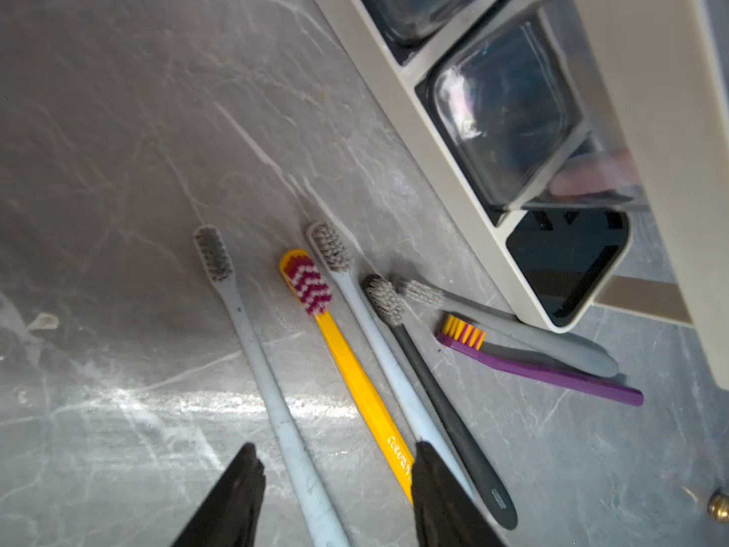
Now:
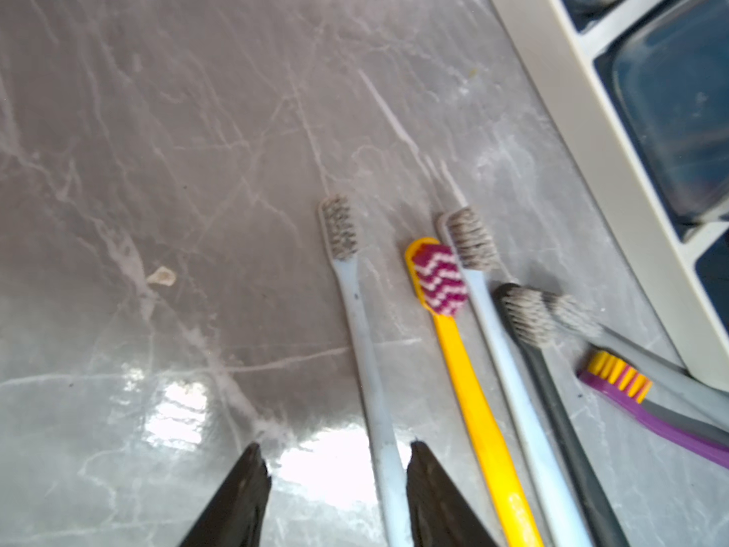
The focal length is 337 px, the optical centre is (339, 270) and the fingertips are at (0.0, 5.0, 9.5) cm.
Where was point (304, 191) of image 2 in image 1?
[177, 221]
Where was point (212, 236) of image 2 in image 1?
[90, 277]
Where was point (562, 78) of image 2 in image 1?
[395, 100]
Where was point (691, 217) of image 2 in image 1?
[501, 206]
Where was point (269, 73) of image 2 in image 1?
[123, 114]
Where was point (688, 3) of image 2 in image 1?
[488, 36]
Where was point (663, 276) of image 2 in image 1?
[488, 251]
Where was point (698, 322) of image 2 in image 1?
[514, 283]
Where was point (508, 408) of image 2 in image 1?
[383, 372]
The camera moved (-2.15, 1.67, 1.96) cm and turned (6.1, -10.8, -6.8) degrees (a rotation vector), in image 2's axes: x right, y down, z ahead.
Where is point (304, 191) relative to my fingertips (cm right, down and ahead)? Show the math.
In image 1: (177, 221)
Lens distortion: small
Without the rotation = (177, 221) rotated by (-6.1, 10.8, 6.8) degrees = (255, 246)
Disparity in y = 246 - 191 = 55 px
Pixels from centre = 246 - 270 = -24 px
Depth = (focal length · move down - pixels from centre · move ahead) / disparity = (337 · 1.67 - (-24) · 1.96) / 55 = (562.79 - (-47.04)) / 55 = 609.83 / 55 = 11.1 cm
Right of the camera ≈ -1.1 cm
Down from the camera ≈ -2.4 cm
From the fingertips = (right, down, depth) - fingertips = (-1.1, -2.4, 11.1) - (0.0, 5.0, 9.5) = (-1.1, -7.4, 1.6) cm
Would the fingertips close on that exact spot? no
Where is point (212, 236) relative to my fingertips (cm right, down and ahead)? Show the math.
In image 1: (90, 277)
Lens distortion: small
Without the rotation = (90, 277) rotated by (-6.1, 10.8, 6.8) degrees = (175, 287)
Disparity in y = 287 - 236 = 51 px
Pixels from centre = 287 - 270 = 17 px
Depth = (focal length · move down - pixels from centre · move ahead) / disparity = (337 · 1.67 - 17 · 1.96) / 51 = (562.79 - 33.32) / 51 = 529.47 / 51 = 10.4 cm
Right of the camera = (x - centre x) · depth / focal length = (212 - 339) · 10.4 / 337 = -3.9 cm
Down from the camera = (y - centre y) · depth / focal length = (236 - 270) · 10.4 / 337 = -1.0 cm
From the fingertips = (right, down, depth) - fingertips = (-3.9, -1.0, 10.4) - (0.0, 5.0, 9.5) = (-3.9, -6.0, 0.9) cm
Would the fingertips close on that exact spot? no
